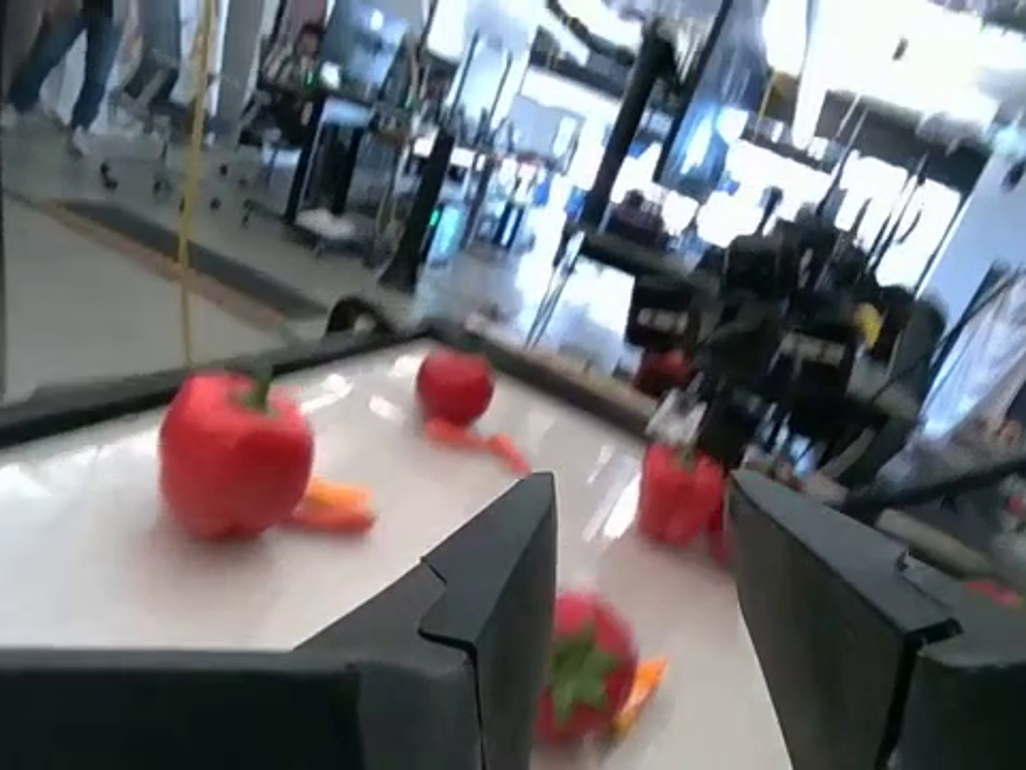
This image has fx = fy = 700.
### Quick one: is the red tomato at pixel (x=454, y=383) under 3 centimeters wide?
nope

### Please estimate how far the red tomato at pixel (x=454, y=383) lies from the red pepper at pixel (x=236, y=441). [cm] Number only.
26.1

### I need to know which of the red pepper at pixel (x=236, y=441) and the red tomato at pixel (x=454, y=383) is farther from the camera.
red tomato

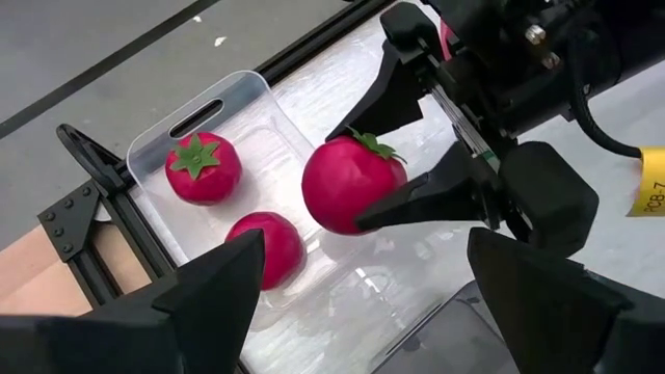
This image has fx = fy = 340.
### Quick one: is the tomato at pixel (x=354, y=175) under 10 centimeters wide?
yep

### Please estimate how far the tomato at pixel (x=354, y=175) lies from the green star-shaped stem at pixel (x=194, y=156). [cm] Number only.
17.0

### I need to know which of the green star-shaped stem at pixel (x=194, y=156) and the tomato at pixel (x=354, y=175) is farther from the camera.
green star-shaped stem

